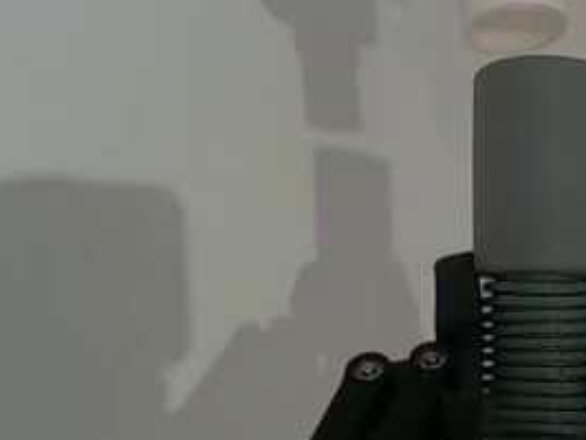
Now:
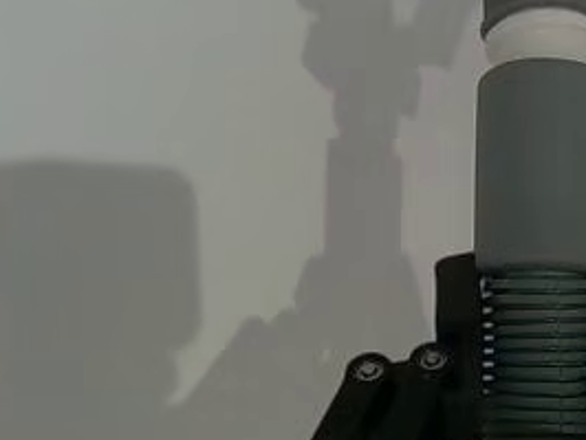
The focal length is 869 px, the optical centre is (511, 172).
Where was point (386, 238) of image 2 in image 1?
[376, 241]
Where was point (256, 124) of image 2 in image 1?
[239, 133]
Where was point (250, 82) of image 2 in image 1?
[230, 91]
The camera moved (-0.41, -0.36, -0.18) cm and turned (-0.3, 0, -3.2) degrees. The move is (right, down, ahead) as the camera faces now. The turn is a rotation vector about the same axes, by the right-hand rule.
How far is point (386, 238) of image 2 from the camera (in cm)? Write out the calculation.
Match in image 1: (376, 241)
Lens distortion: small
Without the rotation = (376, 241) rotated by (0.3, 0, 3.2) degrees = (373, 229)
Parallax in x = 373 - 386 = -13 px
Pixels from centre = 373 - 511 = -138 px
Depth = (focal length * move right - pixels from centre * move ahead) / parallax = (869 * (-0.41) - (-138) * (-0.18)) / (-13) = (-356.29 - 24.84) / (-13) = -381.13 / (-13) = 29.3 cm
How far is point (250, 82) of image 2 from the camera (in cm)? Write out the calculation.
Match in image 1: (230, 91)
Lens distortion: small
Without the rotation = (230, 91) rotated by (0.3, 0, 3.2) degrees = (235, 71)
Parallax in x = 235 - 250 = -15 px
Pixels from centre = 235 - 511 = -276 px
Depth = (focal length * move right - pixels from centre * move ahead) / parallax = (869 * (-0.41) - (-276) * (-0.18)) / (-15) = (-356.29 - 49.68) / (-15) = -405.97 / (-15) = 27.1 cm
